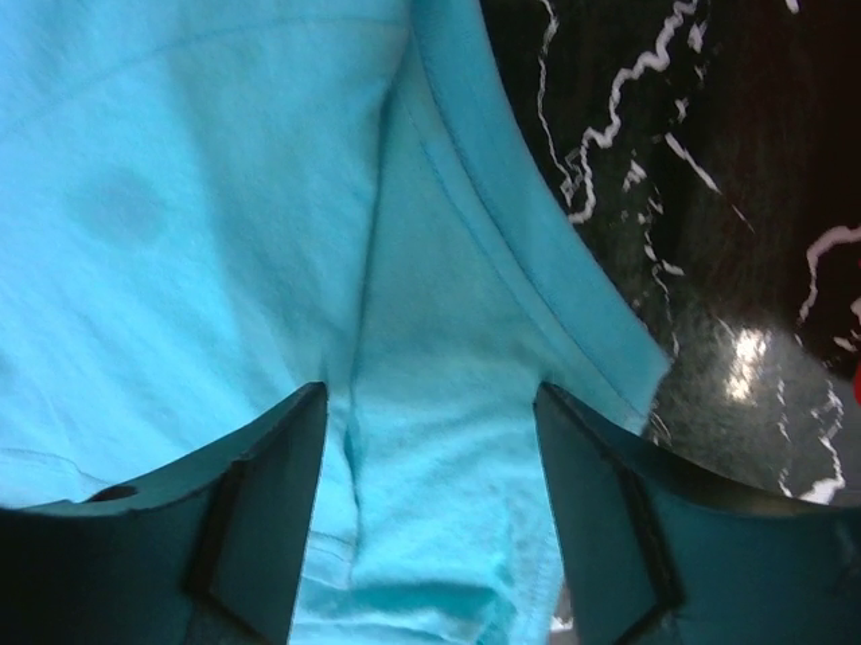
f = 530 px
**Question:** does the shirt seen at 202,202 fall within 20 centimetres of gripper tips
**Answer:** yes

